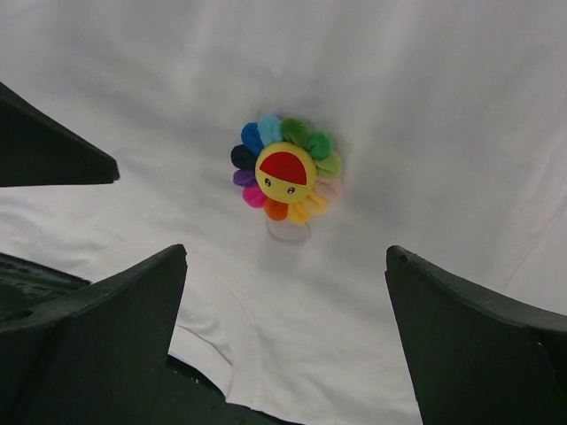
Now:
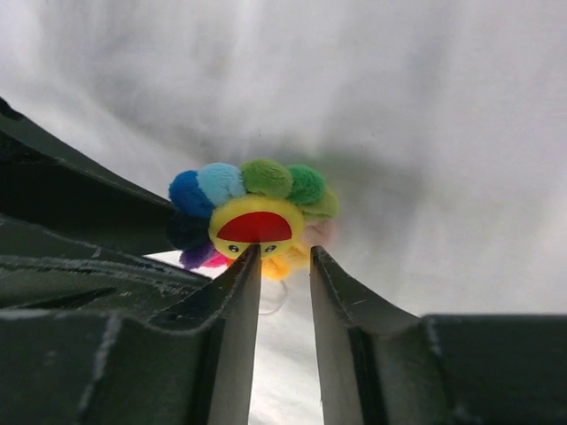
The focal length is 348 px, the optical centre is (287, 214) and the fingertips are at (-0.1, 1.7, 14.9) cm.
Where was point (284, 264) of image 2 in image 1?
[304, 210]
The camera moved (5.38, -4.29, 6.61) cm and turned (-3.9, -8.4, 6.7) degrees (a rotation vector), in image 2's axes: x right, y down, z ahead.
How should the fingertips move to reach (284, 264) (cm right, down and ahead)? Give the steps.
Match in image 1: (304, 210)
Lens distortion: small
Without the rotation = (304, 210) rotated by (3.9, 8.4, -6.7) degrees = (354, 181)
Parallax in y = 181 - 264 = -83 px
Pixels from centre = 181 - 214 = -33 px
Depth = (focal length * move down - pixels from centre * move ahead) / parallax = (348 * (-4.29) - (-33) * 6.61) / (-83) = (-1492.92 - (-218.13)) / (-83) = -1274.79 / (-83) = 15.4 cm
Right of the camera = (x - centre x) * depth / focal length = (284 - 287) * 15.4 / 348 = -0.1 cm
Down from the camera = (y - centre y) * depth / focal length = (264 - 214) * 15.4 / 348 = 2.2 cm
From the fingertips = (right, down, depth) - fingertips = (-0.1, 2.2, 15.4) - (-0.1, 1.7, 14.9) = (0.0, 0.5, 0.5) cm
If I closed now, would that point be between the fingertips? yes
